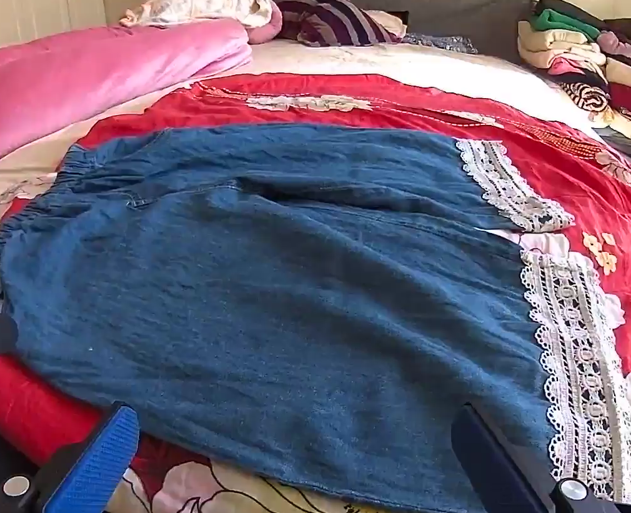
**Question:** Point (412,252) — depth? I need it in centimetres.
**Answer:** 26.4 cm.

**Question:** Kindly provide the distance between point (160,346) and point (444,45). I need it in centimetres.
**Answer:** 190.8 cm.

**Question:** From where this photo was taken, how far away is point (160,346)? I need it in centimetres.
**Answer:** 21.0 cm.

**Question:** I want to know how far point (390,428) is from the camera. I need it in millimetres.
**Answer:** 172 mm.

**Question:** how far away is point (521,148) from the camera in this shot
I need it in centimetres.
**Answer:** 46.8 cm.

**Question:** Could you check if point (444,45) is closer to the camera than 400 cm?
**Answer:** Yes.

